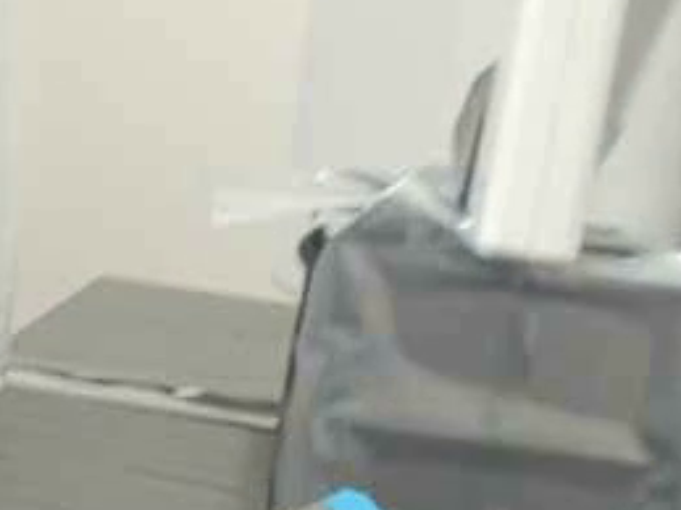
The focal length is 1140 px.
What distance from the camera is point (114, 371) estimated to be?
53.3 centimetres

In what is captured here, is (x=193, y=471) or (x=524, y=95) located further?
(x=193, y=471)

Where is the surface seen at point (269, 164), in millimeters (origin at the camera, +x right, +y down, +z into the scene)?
(-66, -83, 1067)

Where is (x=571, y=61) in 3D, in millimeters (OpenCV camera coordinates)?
(46, -39, 247)

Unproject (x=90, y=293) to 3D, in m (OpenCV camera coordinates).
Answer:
(-0.157, 0.023, 0.710)

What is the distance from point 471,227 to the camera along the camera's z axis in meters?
0.25

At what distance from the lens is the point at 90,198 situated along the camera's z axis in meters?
1.10

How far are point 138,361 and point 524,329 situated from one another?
33.7 cm

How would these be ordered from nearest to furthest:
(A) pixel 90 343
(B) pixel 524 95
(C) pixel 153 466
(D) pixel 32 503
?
(B) pixel 524 95, (D) pixel 32 503, (C) pixel 153 466, (A) pixel 90 343

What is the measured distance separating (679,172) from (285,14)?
767 millimetres

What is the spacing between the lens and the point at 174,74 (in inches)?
42.16

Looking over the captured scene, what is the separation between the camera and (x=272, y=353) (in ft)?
2.02

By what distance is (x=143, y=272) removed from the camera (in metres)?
1.10

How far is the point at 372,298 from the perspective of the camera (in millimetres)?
247

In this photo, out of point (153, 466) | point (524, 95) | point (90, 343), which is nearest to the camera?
point (524, 95)

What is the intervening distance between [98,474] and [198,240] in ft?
2.31

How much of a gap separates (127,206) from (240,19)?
0.20 metres

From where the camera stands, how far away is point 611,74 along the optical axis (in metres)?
0.25

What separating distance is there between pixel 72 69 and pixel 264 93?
18.8cm

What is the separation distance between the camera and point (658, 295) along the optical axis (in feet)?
0.82

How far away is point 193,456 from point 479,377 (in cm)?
19.7

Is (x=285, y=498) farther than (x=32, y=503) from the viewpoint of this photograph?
No

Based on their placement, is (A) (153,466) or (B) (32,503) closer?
(B) (32,503)
